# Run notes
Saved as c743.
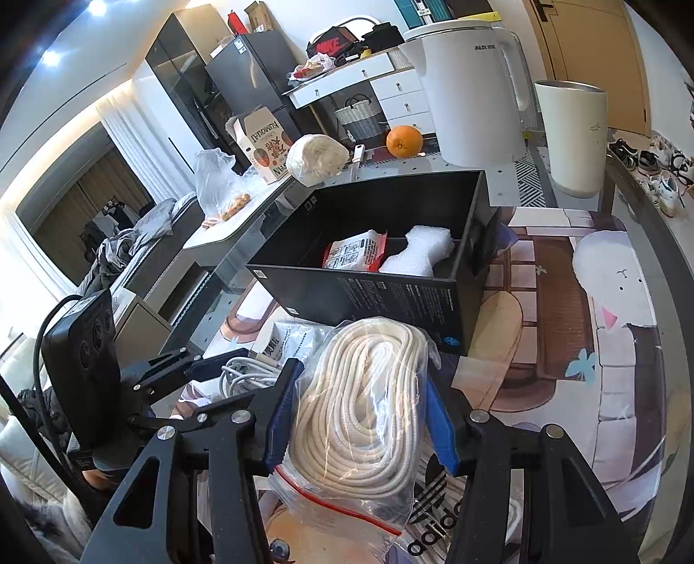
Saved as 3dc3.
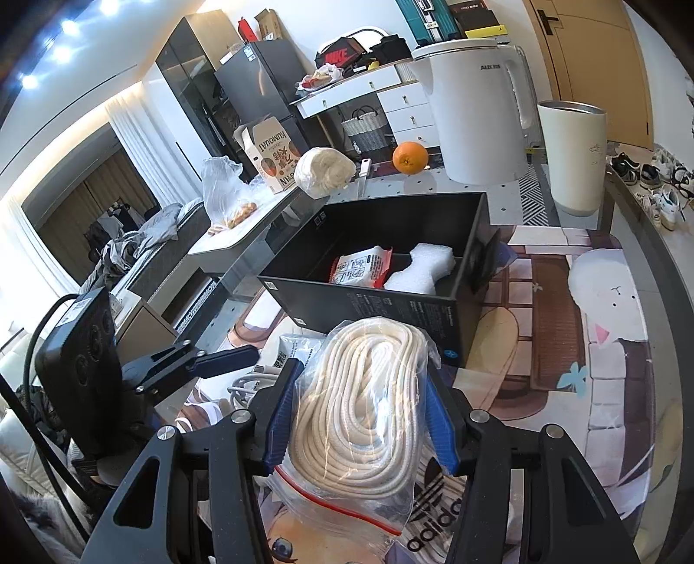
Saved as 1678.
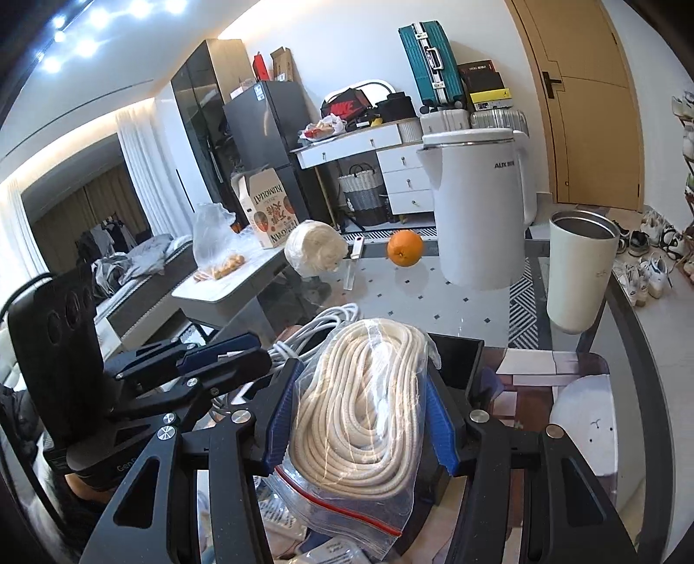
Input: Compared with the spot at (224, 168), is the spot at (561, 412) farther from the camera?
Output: no
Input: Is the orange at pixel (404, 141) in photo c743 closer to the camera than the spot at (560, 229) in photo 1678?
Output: no
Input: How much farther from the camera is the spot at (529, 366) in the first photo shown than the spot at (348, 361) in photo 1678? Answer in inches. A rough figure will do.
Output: 1 in
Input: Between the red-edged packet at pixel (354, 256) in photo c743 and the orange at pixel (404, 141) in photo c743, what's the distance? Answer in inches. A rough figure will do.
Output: about 11 in
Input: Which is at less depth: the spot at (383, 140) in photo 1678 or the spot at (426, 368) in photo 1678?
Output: the spot at (426, 368) in photo 1678
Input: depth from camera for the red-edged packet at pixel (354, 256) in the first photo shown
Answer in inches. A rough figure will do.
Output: about 9 in
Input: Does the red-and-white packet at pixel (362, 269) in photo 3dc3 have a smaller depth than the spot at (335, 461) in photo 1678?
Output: no
